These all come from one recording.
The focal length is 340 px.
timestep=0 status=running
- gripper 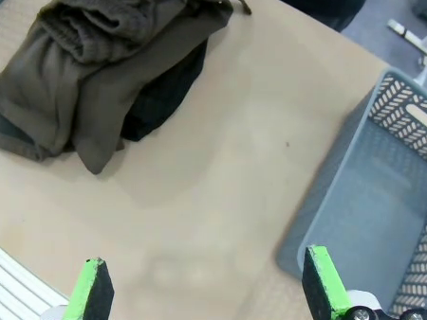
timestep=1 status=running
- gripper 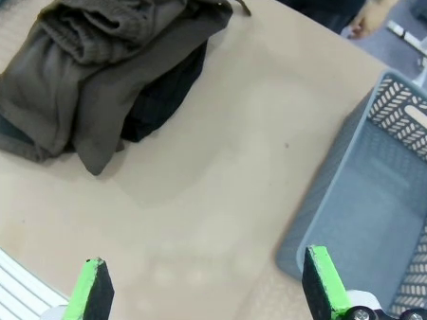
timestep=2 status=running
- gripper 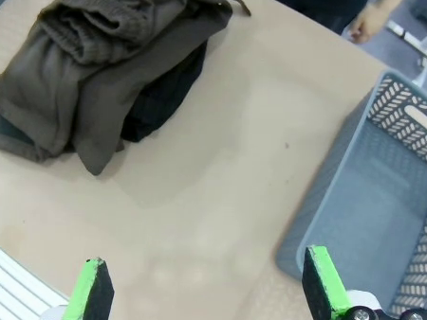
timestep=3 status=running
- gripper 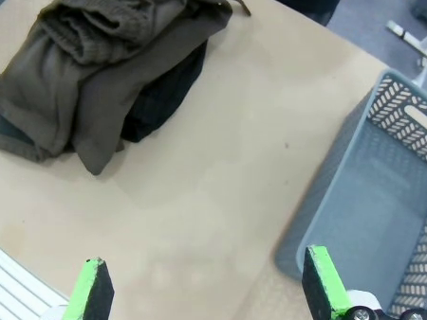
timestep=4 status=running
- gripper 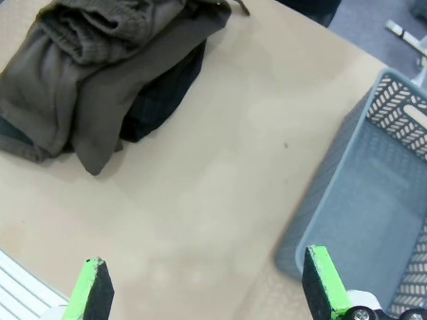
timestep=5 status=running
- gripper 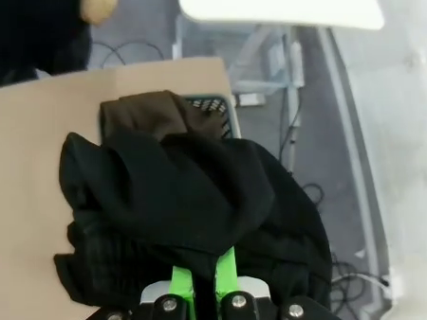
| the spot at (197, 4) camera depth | 766 mm |
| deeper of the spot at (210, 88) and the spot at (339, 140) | the spot at (339, 140) |
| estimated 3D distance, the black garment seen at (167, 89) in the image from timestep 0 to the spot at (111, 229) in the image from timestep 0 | 200 mm |
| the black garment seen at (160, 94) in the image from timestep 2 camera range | 430 mm |
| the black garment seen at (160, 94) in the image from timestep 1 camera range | 430 mm |
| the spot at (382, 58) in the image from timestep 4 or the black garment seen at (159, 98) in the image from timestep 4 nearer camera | the black garment seen at (159, 98) in the image from timestep 4 |
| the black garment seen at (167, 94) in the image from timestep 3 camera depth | 443 mm |
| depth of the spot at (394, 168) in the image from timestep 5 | 1542 mm |
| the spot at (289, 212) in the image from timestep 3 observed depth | 475 mm |
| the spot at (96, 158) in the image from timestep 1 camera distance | 399 mm |
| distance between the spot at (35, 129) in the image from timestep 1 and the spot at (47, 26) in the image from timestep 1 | 136 mm |
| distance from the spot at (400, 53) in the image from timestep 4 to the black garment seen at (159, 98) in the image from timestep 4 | 1802 mm |
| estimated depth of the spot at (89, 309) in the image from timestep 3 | 99 mm |
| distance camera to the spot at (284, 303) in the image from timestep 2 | 437 mm |
